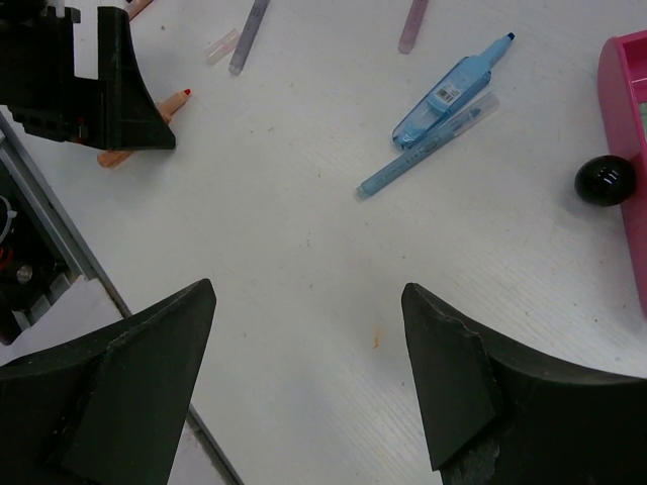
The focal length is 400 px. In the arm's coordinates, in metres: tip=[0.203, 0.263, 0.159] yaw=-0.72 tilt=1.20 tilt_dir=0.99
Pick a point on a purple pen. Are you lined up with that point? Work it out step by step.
Purple pen: pixel (409, 42)
Spot straight below the gripper: (379, 328)
Offset right in the picture ≈ 0.034 m
Offset up in the picture ≈ 0.223 m
Picture right, in the arm's axes = (cos(yaw), sin(yaw)) = (cos(-0.72), sin(-0.72)) = (0.752, -0.659)
Picture up, in the arm's axes = (-sin(yaw), cos(yaw)) = (0.659, 0.752)
Move = offset right × picture right + offset up × picture up = 0.034 × (0.752, -0.659) + 0.223 × (0.659, 0.752) = (0.173, 0.145) m
Goal = tip + move = (0.203, 0.263) + (0.173, 0.145) = (0.376, 0.408) m
Distance to move = √(0.173² + 0.145²) = 0.226 m
Lined up (within 0.02 m)? 0.226 ≥ 0.02, so no
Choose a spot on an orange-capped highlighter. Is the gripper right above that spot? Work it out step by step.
Orange-capped highlighter: pixel (111, 159)
Spot straight below the gripper: (379, 328)
Offset right in the picture ≈ -0.260 m
Offset up in the picture ≈ 0.167 m
Picture right, in the arm's axes = (cos(yaw), sin(yaw)) = (cos(-0.72), sin(-0.72)) = (0.752, -0.659)
Picture up, in the arm's axes = (-sin(yaw), cos(yaw)) = (0.659, 0.752)
Move = offset right × picture right + offset up × picture up = -0.260 × (0.752, -0.659) + 0.167 × (0.659, 0.752) = (-0.085, 0.297) m
Goal = tip + move = (0.203, 0.263) + (-0.085, 0.297) = (0.118, 0.560) m
Distance to move = √((-0.085)² + 0.297²) = 0.309 m
Lined up (within 0.02 m)? 0.309 ≥ 0.02, so no
